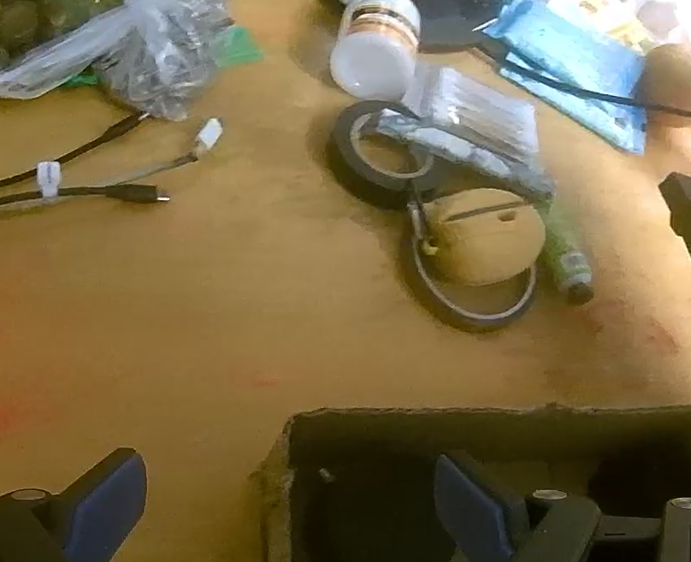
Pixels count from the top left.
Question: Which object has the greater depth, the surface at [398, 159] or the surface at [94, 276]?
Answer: the surface at [398, 159]

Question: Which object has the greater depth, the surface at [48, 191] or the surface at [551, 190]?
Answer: the surface at [551, 190]

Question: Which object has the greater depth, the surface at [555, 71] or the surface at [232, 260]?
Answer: the surface at [555, 71]

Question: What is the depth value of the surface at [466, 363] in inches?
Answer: 12.3 inches

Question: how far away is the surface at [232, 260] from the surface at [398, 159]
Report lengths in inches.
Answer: 4.8 inches

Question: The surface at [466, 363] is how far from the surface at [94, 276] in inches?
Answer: 7.3 inches

